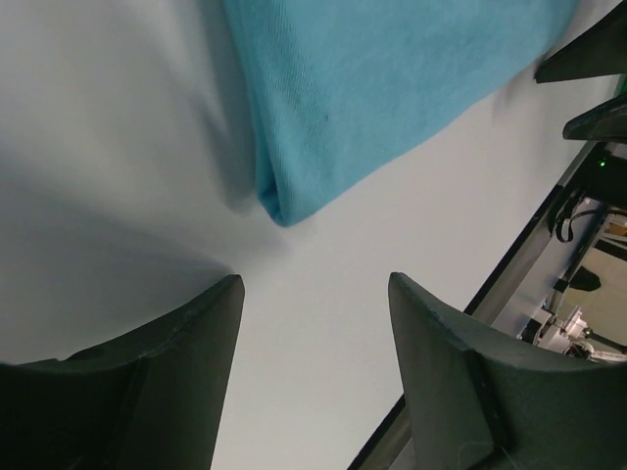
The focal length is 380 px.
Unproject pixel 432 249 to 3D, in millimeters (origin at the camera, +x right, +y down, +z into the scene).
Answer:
(89, 14, 276)

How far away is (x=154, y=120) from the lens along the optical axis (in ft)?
0.34

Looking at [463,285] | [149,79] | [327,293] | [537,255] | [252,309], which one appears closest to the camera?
[149,79]

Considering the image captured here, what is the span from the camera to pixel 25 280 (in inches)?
3.86

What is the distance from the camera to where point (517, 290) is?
0.57m

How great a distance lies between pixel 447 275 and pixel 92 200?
29.1cm

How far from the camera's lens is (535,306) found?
820 mm

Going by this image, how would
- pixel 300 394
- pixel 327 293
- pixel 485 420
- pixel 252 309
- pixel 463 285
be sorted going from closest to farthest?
pixel 485 420, pixel 252 309, pixel 327 293, pixel 300 394, pixel 463 285

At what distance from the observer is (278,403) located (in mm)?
221

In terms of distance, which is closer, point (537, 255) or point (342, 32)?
point (342, 32)

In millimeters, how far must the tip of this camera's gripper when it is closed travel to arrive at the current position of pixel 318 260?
35

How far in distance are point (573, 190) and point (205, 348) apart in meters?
0.55

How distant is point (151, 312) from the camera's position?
13.0 centimetres

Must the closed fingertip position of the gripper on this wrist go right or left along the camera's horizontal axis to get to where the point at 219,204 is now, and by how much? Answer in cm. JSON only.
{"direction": "left", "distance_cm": 2.9}

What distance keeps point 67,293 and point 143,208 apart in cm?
3.2

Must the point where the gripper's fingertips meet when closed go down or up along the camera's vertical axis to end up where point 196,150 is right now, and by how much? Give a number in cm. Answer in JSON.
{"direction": "up", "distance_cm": 4.1}

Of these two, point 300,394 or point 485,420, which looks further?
point 300,394

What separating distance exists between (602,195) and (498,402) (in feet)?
1.88

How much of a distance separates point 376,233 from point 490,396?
14.9cm

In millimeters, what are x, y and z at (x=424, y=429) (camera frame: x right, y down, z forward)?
(31, 55, 102)

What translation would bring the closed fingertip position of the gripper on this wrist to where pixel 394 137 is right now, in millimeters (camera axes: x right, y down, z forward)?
(36, -55, 7)

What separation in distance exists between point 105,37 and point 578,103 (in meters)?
0.44

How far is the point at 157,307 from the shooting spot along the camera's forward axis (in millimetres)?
131

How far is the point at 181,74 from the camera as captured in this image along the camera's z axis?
102 mm

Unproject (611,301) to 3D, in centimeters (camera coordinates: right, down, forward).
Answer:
(270.8, 65.3, 334.3)

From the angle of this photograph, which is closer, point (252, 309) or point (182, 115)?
point (182, 115)

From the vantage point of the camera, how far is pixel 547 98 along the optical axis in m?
0.31
